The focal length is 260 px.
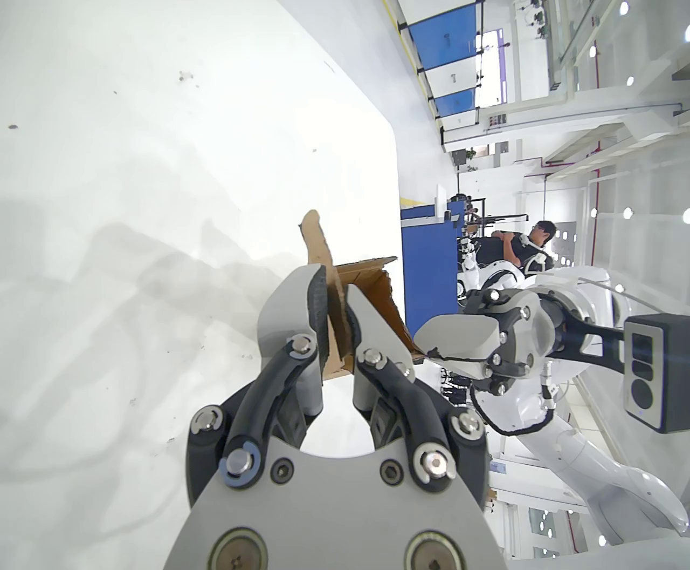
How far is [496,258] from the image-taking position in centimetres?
234.6

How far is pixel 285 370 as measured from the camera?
0.276ft

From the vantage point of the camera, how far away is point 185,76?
6.84 inches

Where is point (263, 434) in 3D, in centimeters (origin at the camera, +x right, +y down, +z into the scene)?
(-1.8, 3.7, 6.5)

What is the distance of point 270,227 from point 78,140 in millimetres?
153

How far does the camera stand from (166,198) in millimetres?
167

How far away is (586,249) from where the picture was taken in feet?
18.46

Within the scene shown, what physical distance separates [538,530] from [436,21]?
8568mm

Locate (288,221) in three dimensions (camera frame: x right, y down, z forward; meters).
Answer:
(-0.052, -0.077, 0.285)

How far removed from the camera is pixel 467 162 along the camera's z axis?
20.475 feet

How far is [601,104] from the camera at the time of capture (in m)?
3.82

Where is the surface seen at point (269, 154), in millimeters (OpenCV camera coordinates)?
(-66, -137, 254)

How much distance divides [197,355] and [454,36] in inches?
209.92

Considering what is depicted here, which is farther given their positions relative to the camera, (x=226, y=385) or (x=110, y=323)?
(x=226, y=385)

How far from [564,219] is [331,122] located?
304.89 inches

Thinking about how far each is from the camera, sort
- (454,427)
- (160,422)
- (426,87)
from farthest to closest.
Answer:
(426,87) → (160,422) → (454,427)

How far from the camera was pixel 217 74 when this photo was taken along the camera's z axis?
0.648 ft

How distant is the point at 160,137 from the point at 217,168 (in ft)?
0.15

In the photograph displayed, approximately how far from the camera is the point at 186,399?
0.589 feet

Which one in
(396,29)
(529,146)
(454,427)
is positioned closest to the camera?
(454,427)

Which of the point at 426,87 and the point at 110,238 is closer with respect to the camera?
the point at 110,238

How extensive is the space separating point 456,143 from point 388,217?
6.23 metres

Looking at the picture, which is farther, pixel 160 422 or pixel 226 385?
pixel 226 385
